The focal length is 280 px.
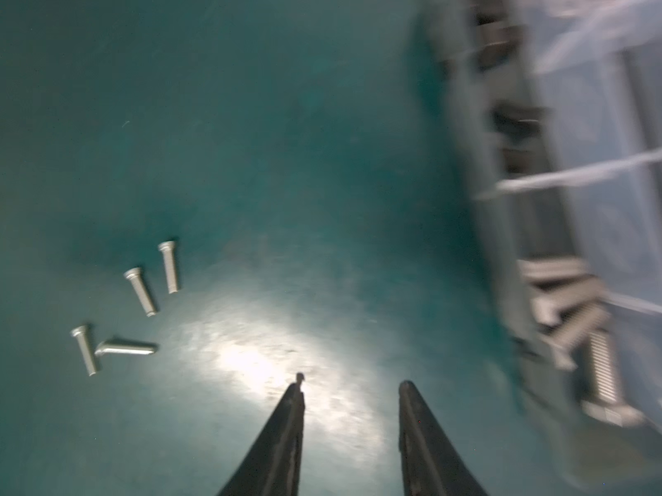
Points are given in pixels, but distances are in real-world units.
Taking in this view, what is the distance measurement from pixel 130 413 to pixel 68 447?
0.056 m

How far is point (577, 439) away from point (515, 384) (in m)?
0.041

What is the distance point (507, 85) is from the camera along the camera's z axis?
189 millimetres

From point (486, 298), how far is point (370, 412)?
11.4cm

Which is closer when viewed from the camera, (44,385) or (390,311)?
(390,311)

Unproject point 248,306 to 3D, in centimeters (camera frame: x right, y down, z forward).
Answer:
(-6.1, 4.1, 21.5)

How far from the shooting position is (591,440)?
0.165 m

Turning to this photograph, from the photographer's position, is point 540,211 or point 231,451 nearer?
point 540,211

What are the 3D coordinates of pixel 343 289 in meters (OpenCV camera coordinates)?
(0.010, 0.028, 0.205)

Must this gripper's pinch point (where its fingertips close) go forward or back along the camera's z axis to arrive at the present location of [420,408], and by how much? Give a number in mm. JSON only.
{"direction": "back", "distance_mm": 17}

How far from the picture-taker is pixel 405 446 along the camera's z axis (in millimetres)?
86

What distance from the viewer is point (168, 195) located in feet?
0.731

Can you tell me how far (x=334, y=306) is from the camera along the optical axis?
206 millimetres

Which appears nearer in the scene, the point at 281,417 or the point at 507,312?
the point at 281,417

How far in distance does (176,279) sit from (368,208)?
15.6 centimetres

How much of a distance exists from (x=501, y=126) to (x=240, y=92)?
0.193 metres

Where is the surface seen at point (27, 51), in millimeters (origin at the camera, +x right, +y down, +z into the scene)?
(-248, -151, 239)

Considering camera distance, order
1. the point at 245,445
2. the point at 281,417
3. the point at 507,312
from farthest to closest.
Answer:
the point at 245,445 → the point at 507,312 → the point at 281,417

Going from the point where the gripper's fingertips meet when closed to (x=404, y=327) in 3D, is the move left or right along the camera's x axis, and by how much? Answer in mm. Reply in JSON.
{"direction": "right", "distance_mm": 49}

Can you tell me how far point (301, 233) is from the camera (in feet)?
0.687

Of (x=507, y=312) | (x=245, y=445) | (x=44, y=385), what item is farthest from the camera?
(x=44, y=385)

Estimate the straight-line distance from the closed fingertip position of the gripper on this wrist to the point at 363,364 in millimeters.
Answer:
114

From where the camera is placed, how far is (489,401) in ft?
0.632

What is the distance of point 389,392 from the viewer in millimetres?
201

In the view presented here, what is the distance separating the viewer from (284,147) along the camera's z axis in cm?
21.1

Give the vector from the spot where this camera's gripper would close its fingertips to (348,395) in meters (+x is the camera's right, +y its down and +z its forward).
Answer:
(0.009, 0.052, 0.110)

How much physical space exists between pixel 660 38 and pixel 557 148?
0.098 meters
